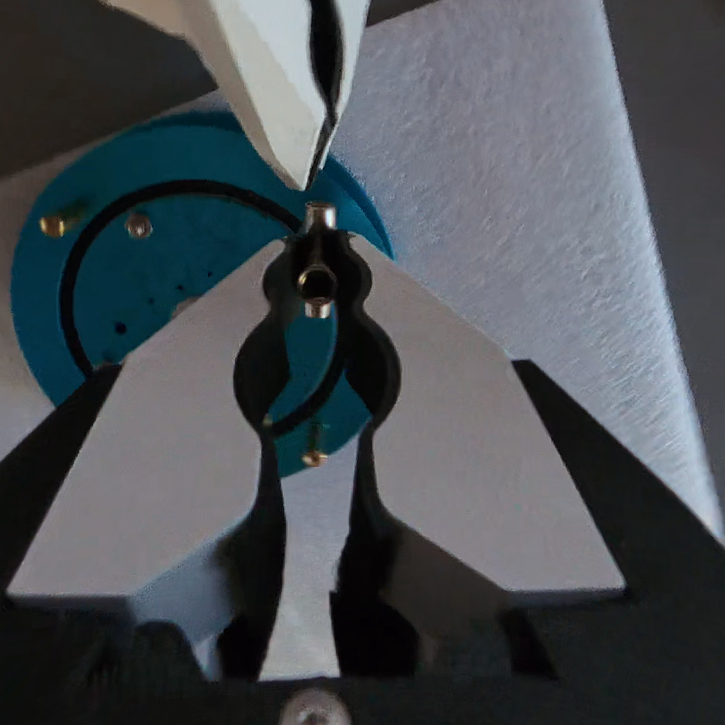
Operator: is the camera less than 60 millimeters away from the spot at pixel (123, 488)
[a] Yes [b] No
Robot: b
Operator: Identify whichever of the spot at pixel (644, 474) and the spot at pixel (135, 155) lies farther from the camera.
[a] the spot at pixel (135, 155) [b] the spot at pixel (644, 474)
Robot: a
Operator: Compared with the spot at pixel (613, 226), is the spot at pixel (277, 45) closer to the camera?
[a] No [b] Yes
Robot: b
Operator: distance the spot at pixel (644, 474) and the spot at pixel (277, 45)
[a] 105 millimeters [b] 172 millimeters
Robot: a
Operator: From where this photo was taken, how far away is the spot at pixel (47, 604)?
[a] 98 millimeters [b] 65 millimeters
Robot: b
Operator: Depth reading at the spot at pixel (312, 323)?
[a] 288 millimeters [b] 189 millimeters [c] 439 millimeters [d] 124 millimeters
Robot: b
